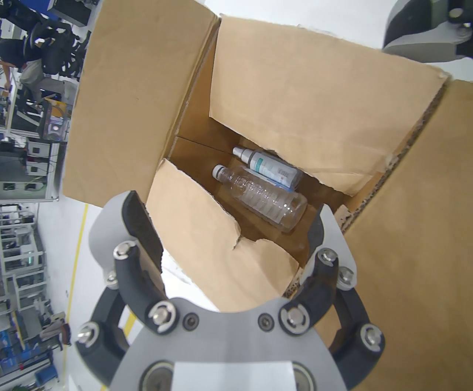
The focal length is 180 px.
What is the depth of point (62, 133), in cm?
205.5
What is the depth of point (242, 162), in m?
0.366
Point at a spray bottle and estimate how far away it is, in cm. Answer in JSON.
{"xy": [269, 169], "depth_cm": 30.0}
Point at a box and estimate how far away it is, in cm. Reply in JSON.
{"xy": [296, 92], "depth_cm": 18.0}
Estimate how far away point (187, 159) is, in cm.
30.0
